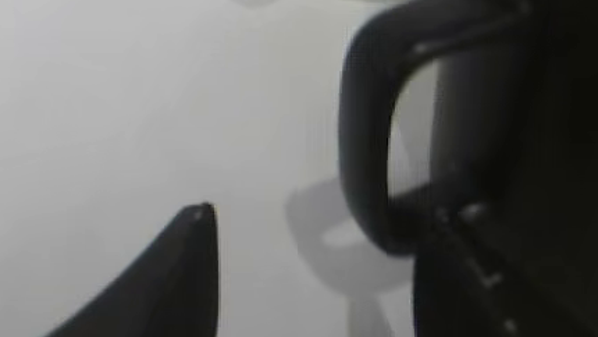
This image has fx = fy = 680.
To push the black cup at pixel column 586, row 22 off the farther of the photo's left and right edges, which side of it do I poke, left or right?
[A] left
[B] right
[B] right
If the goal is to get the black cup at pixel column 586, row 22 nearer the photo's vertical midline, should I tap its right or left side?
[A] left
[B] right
[B] right
